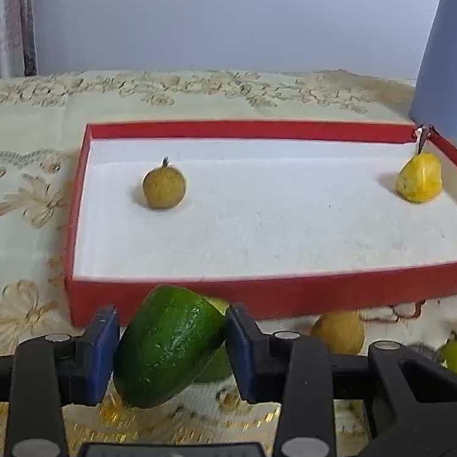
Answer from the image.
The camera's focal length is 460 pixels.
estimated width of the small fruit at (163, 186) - 3.1 centimetres
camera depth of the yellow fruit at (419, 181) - 33.1 centimetres
